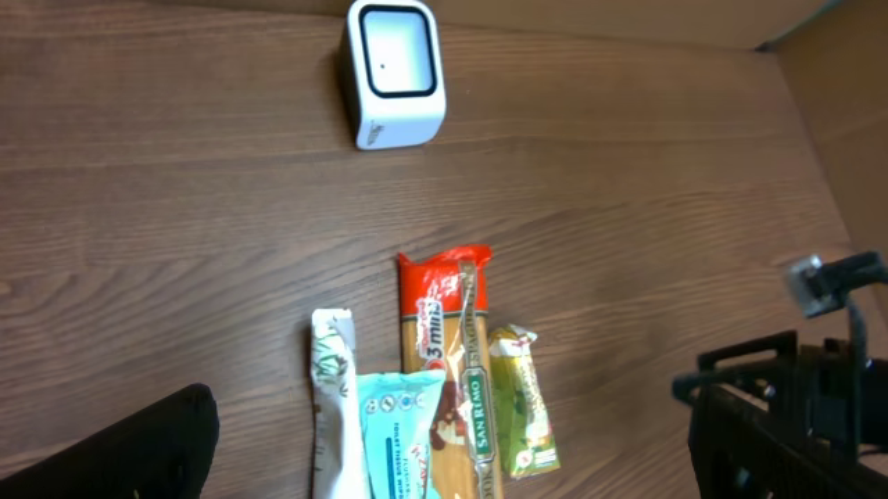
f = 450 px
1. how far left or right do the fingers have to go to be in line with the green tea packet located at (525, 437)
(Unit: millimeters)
Right by 72 millimeters
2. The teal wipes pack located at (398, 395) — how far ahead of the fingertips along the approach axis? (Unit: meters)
0.218 meters
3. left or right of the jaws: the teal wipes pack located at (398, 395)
Left
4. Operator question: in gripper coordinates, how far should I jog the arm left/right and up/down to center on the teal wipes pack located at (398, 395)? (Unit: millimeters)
Left by 39 millimeters, down by 207 millimeters
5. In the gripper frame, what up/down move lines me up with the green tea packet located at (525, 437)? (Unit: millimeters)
Down by 260 millimeters
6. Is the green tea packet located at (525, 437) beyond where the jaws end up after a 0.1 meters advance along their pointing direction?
Yes
